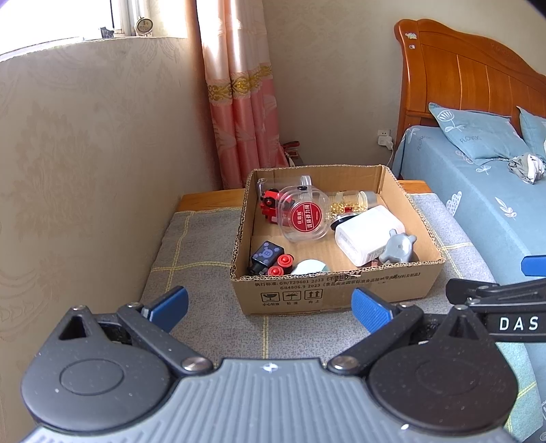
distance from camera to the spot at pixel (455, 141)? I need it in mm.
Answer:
The camera's distance to the spot at pixel (455, 141) comes out to 922 mm.
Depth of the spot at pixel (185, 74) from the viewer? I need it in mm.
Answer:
The photo places the spot at pixel (185, 74) at a depth of 547 mm.
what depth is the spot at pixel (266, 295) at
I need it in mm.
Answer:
The distance between the lens and the spot at pixel (266, 295) is 279 mm.
